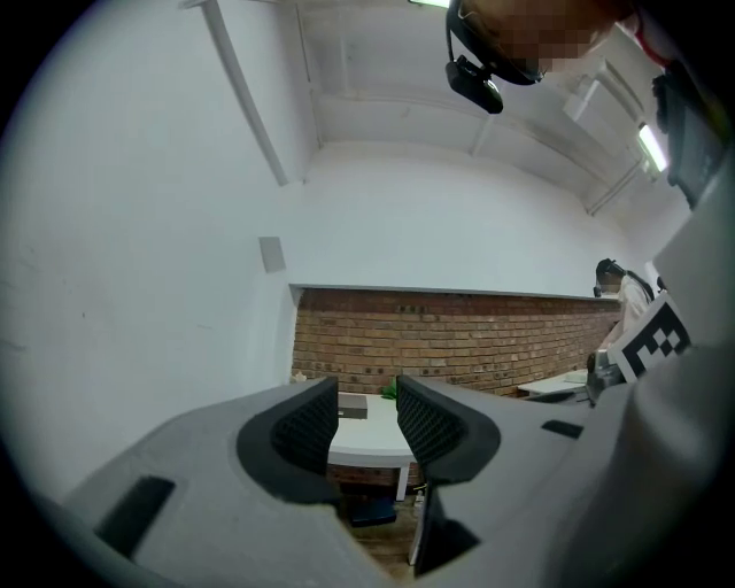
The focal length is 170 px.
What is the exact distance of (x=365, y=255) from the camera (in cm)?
110.0

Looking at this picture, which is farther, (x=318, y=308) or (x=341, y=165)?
(x=341, y=165)

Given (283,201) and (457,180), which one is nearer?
(283,201)

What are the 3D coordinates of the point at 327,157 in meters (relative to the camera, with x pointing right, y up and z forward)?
(-0.391, 1.349, 1.443)

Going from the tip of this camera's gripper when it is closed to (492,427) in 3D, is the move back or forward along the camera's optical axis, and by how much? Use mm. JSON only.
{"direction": "back", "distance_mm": 64}

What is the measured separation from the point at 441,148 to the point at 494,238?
1.270m

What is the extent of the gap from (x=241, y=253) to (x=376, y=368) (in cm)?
103.0

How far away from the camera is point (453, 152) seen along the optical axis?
1.510 metres

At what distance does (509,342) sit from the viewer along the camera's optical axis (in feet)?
3.468

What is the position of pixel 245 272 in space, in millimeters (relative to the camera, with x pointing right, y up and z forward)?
(-670, 113, 834)

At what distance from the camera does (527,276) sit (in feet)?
3.461

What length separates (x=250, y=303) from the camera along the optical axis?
0.885 m

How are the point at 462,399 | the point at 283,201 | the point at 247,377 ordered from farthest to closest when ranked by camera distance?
the point at 283,201 > the point at 247,377 > the point at 462,399

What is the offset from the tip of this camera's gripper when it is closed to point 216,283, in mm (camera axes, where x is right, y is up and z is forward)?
(-687, 99, 525)

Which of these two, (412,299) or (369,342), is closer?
(369,342)

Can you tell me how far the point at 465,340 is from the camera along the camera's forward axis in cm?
107.6

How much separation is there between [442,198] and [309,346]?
152.6 centimetres

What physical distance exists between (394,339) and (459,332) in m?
0.462

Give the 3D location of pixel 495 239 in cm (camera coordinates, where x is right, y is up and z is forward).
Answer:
(100.2, 42.1, 114.1)

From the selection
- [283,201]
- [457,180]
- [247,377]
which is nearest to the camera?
[247,377]

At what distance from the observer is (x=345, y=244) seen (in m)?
1.124

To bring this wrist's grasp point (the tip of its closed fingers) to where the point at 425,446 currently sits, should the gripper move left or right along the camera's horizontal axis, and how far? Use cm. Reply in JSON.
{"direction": "right", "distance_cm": 2.3}

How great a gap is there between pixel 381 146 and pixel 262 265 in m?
1.683

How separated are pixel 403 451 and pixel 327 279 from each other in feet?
3.055

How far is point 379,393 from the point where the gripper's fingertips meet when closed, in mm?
1053

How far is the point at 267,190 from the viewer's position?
941 mm

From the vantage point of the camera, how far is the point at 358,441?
0.449m
